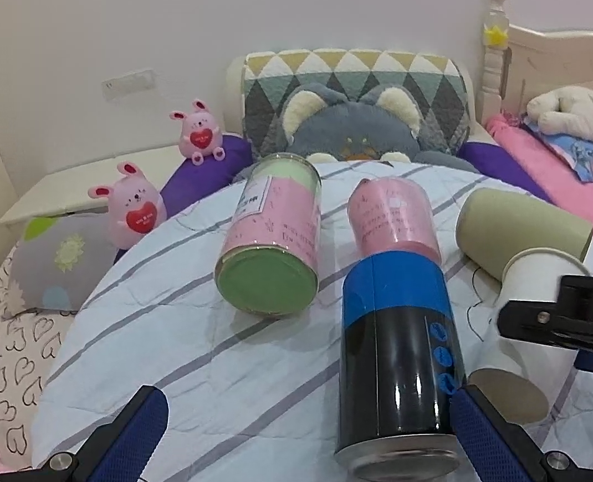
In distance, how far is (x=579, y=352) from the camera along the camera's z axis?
0.505ft

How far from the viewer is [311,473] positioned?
142 mm

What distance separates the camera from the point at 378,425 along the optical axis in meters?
0.113

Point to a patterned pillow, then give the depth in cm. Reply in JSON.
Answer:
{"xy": [353, 75], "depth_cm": 90.1}

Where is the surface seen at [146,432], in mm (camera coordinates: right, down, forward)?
(-47, 57, 85)

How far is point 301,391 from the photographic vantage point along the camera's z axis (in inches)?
7.18

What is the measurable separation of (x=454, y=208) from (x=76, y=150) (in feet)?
5.116

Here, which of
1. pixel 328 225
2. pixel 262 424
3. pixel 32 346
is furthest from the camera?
pixel 32 346

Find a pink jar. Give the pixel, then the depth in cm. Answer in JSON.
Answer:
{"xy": [395, 219], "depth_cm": 22.3}

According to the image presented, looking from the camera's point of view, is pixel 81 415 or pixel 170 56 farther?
pixel 170 56

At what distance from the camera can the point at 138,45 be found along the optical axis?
1.007 meters

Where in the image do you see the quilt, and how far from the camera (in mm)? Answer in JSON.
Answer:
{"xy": [226, 380], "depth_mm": 191}

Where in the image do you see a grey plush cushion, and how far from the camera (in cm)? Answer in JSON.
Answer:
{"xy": [359, 125], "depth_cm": 81.7}

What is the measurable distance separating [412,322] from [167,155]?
1240 mm

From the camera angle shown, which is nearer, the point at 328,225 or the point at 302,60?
the point at 328,225

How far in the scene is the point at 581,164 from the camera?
0.698 metres

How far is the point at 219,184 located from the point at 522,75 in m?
1.074

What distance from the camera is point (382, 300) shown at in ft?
0.530

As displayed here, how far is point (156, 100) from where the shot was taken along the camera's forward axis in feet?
3.774

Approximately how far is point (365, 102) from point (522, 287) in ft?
2.555

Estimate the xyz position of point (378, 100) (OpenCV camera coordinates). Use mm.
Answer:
(209, -375, 829)
